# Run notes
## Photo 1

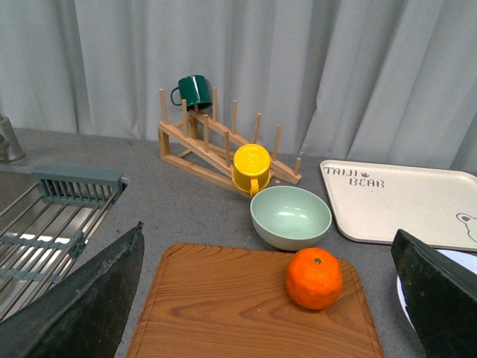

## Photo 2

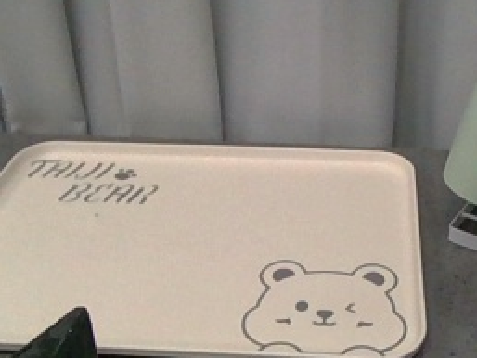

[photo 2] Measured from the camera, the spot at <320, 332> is 52 cm away.
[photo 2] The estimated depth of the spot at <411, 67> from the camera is 73 cm.
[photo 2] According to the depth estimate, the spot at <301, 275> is 58 cm from the camera.
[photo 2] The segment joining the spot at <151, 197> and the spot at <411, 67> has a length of 29 cm.
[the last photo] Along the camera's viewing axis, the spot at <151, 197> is 70 cm out.
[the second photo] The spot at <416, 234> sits 61 cm from the camera.
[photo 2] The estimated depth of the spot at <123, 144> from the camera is 77 cm.
